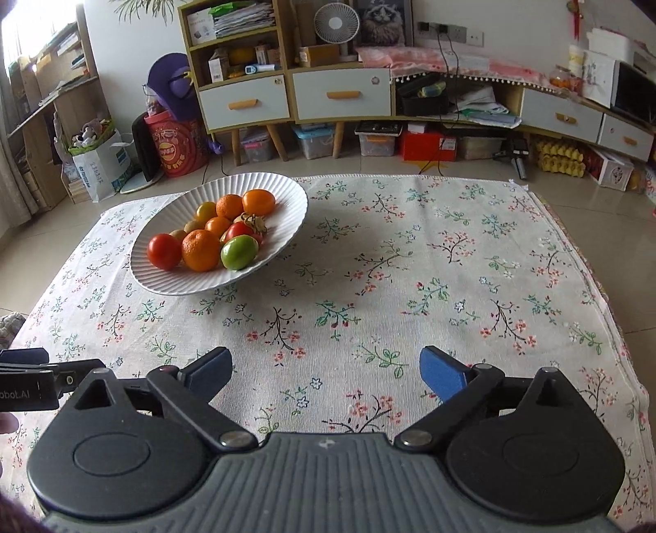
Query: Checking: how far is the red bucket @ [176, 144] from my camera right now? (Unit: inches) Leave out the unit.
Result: 47.0
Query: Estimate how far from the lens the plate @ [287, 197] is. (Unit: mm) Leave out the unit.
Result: 335
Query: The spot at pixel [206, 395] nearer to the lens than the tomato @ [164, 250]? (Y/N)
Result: Y.
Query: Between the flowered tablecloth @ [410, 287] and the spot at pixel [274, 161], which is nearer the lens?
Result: flowered tablecloth @ [410, 287]
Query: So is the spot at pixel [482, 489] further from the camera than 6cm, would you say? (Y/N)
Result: N.
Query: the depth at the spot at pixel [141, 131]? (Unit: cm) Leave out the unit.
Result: 110.6
